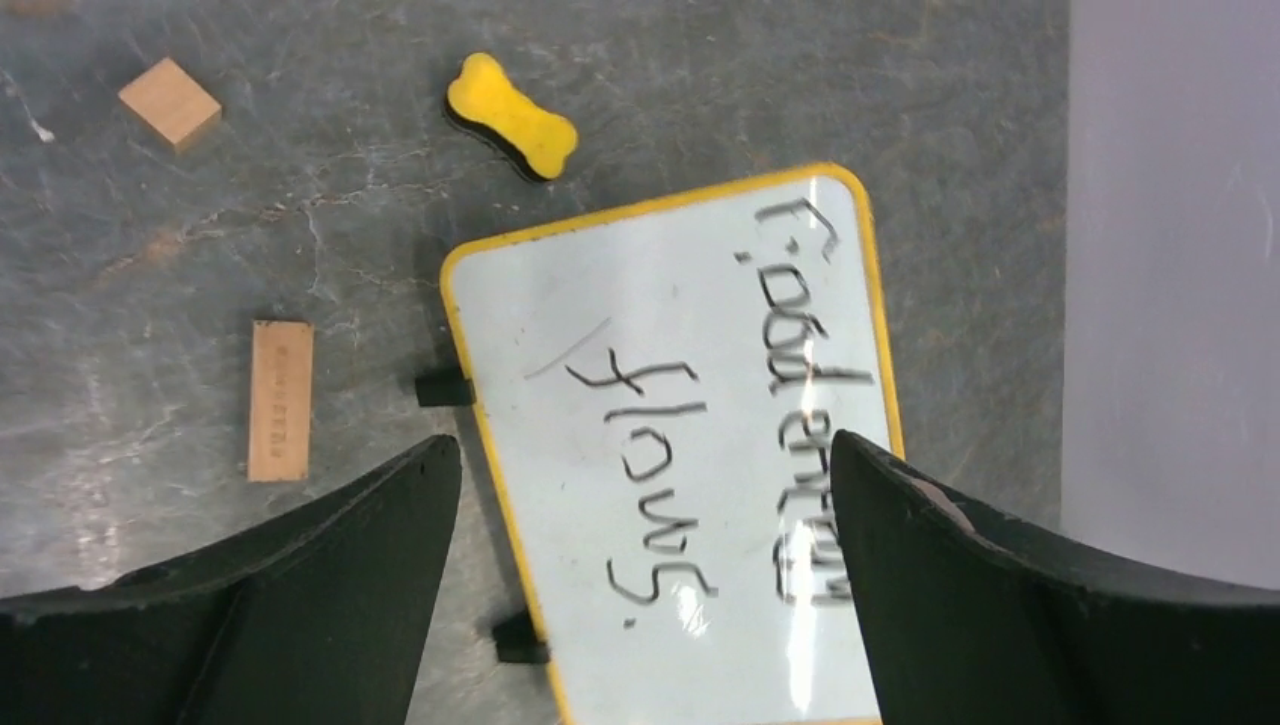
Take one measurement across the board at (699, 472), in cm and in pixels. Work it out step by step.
Physical size ≈ 20.9 cm
Endpoints: (504, 514), (900, 430)
Size in the image = sqrt((900 - 504)^2 + (514 - 430)^2) = 405 px
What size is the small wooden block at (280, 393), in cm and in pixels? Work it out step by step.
Physical size ≈ 7.3 cm
Endpoints: (277, 479), (284, 322)
Size in the image = sqrt((284 - 277)^2 + (479 - 322)^2) = 157 px
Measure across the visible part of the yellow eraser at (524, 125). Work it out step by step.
Physical size ≈ 6.9 cm
Endpoints: (458, 77), (566, 156)
Size in the image = sqrt((566 - 458)^2 + (156 - 77)^2) = 134 px
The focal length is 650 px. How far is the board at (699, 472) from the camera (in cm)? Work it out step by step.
Distance from the camera = focal length * physical size / size in the image = 650 * 20.9 / 405 = 33.5 cm
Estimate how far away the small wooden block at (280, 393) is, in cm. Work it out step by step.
Distance from the camera = focal length * physical size / size in the image = 650 * 7.3 / 157 = 30.2 cm
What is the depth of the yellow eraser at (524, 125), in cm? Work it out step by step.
Distance from the camera = focal length * physical size / size in the image = 650 * 6.9 / 134 = 33.5 cm
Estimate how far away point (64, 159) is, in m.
0.27
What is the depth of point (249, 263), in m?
0.30
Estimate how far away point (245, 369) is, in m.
0.30
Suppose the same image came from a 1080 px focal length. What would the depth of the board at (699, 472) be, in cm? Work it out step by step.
Distance from the camera = focal length * physical size / size in the image = 1080 * 20.9 / 405 = 55.7 cm
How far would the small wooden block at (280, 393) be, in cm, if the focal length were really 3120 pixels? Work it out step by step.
Distance from the camera = focal length * physical size / size in the image = 3120 * 7.3 / 157 = 145.1 cm
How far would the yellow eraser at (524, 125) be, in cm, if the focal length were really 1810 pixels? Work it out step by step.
Distance from the camera = focal length * physical size / size in the image = 1810 * 6.9 / 134 = 93.2 cm
